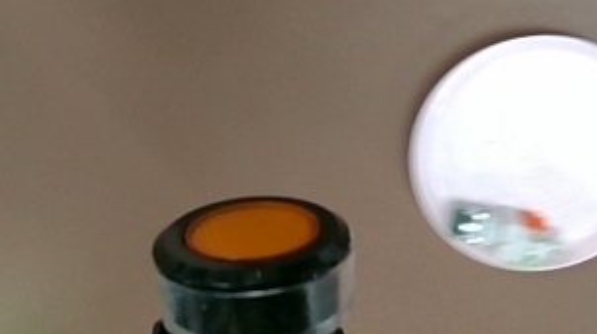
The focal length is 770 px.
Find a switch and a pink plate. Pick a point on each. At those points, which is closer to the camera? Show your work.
Switch: at (252, 333), depth: about 12.2 cm
Pink plate: at (538, 153), depth: about 58.3 cm
Compare the depths: 12.2 < 58.3
Closer: switch
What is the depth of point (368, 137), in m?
0.60
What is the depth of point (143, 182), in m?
0.63
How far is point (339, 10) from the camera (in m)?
0.57
